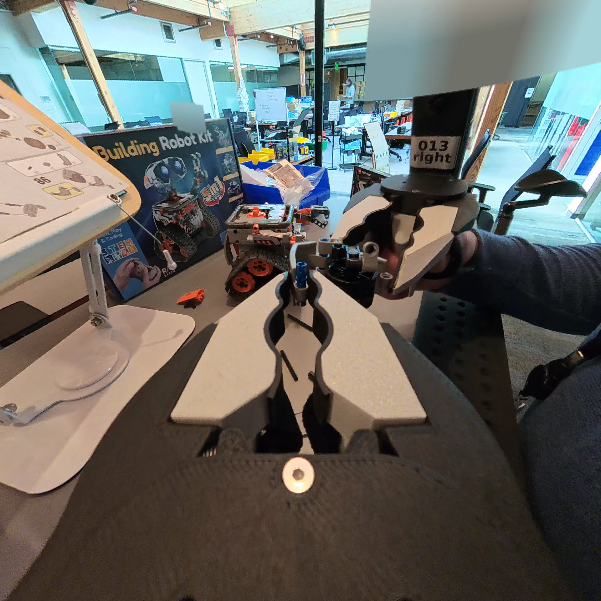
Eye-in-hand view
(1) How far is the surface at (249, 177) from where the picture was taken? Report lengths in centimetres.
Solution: From where the picture was taken, the surface at (249, 177) is about 58.7 centimetres away.
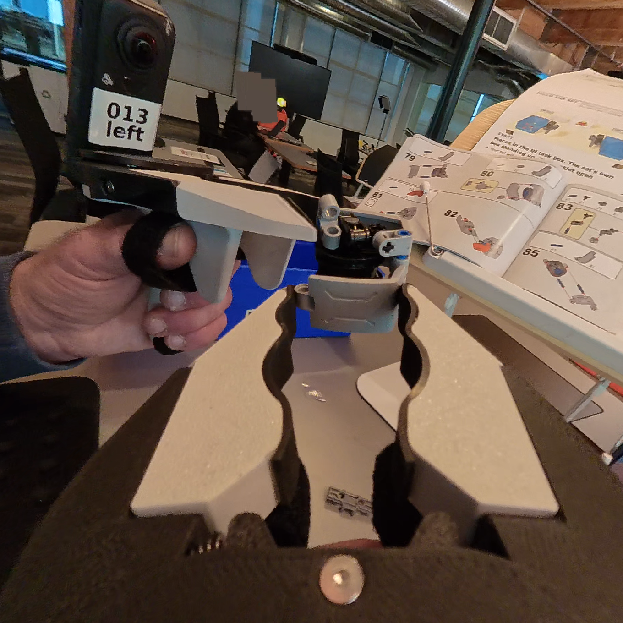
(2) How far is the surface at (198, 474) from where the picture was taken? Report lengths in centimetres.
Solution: From where the picture was taken, the surface at (198, 474) is about 6.8 centimetres away.
